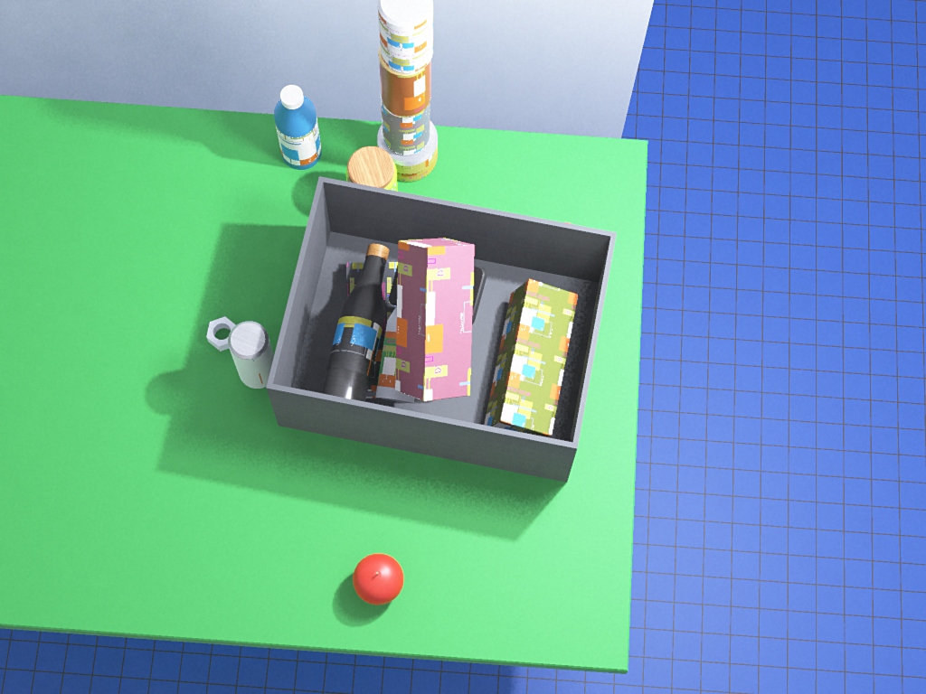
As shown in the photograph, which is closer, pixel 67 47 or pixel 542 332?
pixel 542 332

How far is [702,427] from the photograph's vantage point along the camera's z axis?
293.0 centimetres

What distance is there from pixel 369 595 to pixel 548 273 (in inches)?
20.75

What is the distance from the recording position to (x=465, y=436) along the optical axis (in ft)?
6.95

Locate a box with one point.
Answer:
(434,318)

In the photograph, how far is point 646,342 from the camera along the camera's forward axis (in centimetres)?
298.1

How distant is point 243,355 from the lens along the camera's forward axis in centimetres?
214.0

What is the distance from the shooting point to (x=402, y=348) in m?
2.10

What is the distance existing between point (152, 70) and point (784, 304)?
3.967 ft

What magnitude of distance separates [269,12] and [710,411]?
1.03 m

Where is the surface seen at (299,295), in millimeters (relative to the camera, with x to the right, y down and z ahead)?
(-215, -68, 2170)

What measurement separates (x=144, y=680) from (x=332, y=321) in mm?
840

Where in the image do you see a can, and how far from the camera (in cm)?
(251,353), 214.0 cm

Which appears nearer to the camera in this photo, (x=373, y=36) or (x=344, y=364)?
(x=344, y=364)

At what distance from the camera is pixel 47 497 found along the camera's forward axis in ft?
7.25

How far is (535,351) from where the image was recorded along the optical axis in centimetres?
219.8

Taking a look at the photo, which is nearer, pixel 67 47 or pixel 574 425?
pixel 574 425

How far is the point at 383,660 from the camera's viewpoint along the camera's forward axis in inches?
109.75

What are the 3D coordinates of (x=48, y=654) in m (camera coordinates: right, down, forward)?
(-0.699, 0.519, 2.782)
